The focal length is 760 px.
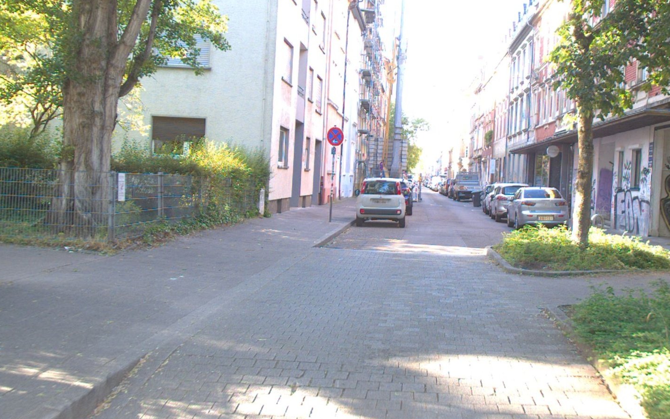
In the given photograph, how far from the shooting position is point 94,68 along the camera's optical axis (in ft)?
43.7

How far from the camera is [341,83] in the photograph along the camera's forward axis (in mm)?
43645

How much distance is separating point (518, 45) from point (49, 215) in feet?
157

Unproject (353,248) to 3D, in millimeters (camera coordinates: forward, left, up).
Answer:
(16178, -402, -793)

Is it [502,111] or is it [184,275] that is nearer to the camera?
[184,275]

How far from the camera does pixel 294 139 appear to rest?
2787cm

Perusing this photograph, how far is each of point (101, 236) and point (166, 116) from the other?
1231cm

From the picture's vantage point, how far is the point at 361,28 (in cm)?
5231

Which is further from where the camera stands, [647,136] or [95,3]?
[647,136]

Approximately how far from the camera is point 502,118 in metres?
67.3

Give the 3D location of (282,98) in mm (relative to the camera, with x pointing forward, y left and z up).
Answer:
(24718, 1713, 3460)

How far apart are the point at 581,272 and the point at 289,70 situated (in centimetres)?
1649

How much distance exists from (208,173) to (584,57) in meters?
8.22

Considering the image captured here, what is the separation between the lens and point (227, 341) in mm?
6390

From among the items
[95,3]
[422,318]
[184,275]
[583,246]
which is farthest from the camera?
[583,246]

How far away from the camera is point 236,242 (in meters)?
14.6

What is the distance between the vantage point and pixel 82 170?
13550 millimetres

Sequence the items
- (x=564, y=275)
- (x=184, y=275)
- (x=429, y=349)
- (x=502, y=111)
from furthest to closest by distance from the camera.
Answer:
(x=502, y=111)
(x=564, y=275)
(x=184, y=275)
(x=429, y=349)

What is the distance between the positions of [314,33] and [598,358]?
26542mm

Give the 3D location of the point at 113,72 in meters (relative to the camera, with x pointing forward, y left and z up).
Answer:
(13.43, 3.91, 2.29)

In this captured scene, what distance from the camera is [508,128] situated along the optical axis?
6205cm

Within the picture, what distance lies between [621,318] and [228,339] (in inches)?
130

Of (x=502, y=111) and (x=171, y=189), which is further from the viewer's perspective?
(x=502, y=111)
